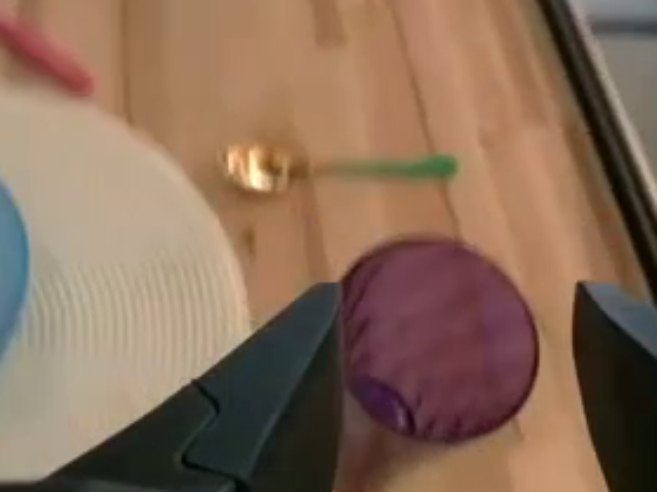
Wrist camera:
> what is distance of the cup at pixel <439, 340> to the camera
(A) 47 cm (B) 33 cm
B
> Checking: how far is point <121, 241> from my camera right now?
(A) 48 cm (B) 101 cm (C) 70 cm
A
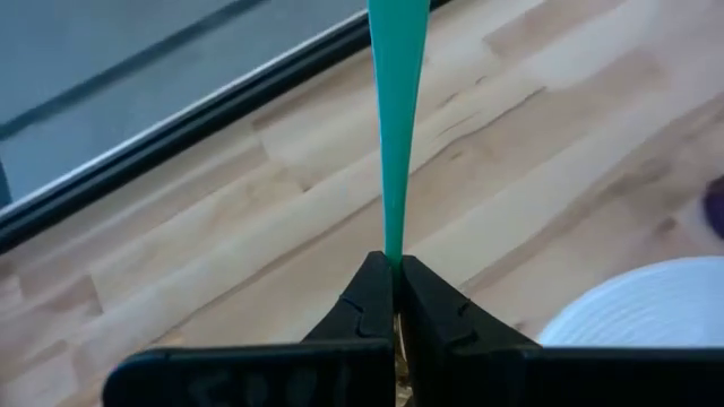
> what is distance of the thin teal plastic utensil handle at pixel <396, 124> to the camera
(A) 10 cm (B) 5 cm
A
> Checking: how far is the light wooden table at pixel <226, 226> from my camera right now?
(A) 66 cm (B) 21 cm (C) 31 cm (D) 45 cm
C
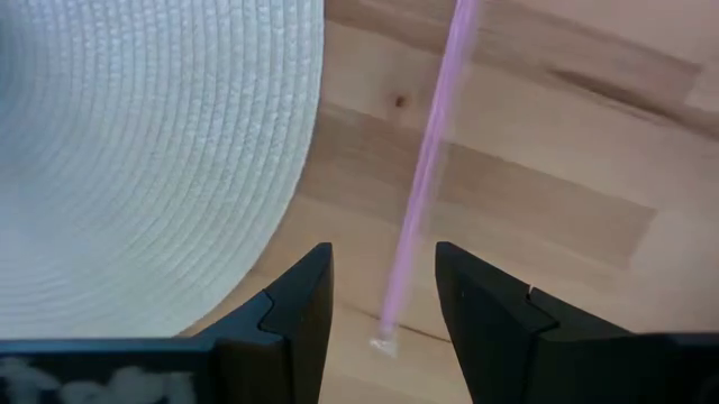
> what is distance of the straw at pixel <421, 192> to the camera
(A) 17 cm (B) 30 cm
A
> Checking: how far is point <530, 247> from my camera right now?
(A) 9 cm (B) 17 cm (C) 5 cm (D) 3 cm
B
